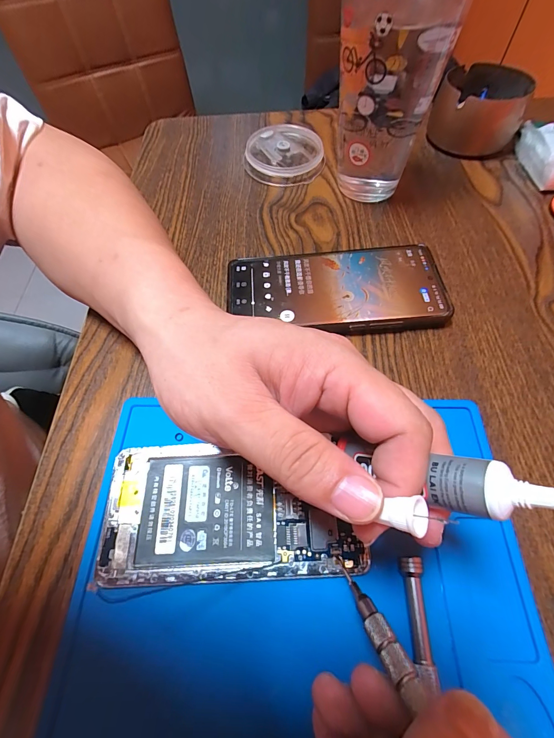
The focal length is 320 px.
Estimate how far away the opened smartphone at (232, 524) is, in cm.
18.1
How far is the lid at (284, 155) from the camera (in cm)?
34.1
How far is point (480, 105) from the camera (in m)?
0.308
